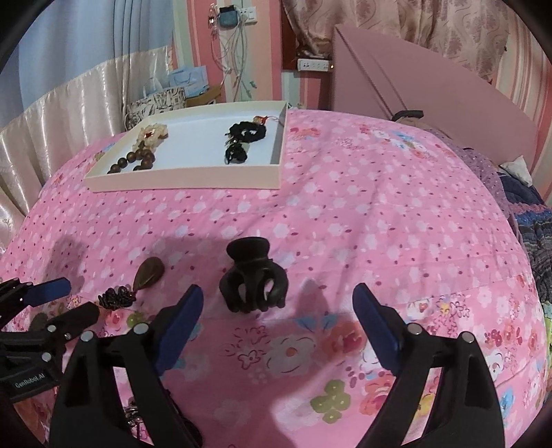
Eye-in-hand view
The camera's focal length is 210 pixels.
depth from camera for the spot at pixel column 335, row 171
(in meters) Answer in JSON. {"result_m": 0.259}
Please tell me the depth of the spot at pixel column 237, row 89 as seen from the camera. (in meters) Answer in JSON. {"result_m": 0.910}
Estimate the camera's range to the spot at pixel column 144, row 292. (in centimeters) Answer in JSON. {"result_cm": 16.0}
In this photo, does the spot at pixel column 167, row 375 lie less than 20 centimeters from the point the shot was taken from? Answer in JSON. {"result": true}
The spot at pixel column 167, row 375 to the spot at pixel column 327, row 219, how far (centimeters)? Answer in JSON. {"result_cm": 20.3}
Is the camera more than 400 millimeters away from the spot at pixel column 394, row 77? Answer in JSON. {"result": true}
